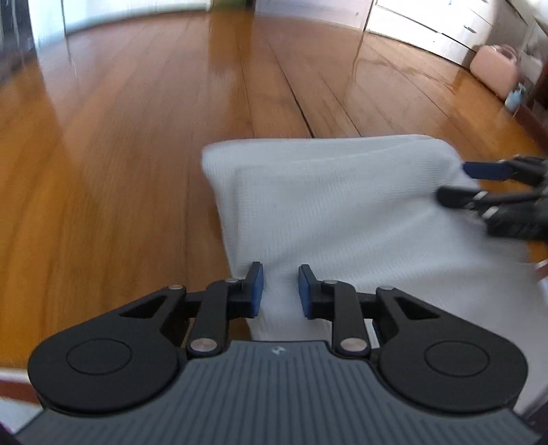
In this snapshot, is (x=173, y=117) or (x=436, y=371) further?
(x=173, y=117)

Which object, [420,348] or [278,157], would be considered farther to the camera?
[278,157]

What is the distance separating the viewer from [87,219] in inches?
7.00

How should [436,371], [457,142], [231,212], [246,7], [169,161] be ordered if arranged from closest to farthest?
[436,371], [231,212], [169,161], [457,142], [246,7]

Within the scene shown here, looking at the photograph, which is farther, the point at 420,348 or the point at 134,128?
the point at 134,128

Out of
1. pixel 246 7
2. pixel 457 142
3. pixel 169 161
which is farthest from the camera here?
pixel 246 7

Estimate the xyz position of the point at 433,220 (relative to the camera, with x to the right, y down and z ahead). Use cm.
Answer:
(12.7, -0.2, 18.1)

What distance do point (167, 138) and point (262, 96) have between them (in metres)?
0.150

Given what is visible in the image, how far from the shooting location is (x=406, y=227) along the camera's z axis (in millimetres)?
173

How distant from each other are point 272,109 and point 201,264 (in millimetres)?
222

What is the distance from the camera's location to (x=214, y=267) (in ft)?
0.571

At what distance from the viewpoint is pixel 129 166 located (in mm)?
218

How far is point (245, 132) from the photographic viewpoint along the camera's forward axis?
0.876 feet

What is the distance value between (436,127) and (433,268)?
341mm

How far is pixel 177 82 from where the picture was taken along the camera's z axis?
0.330m

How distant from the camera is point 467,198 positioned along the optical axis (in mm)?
178

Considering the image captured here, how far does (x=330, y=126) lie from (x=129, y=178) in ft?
0.780

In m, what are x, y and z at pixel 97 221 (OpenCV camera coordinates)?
(-0.152, -0.001, 0.178)

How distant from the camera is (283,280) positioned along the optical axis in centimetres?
14.9

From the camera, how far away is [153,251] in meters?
0.174

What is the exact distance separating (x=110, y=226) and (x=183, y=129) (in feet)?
0.453

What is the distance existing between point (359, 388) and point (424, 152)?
0.693ft

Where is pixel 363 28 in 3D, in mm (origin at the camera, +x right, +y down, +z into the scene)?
(330, -740, 724)
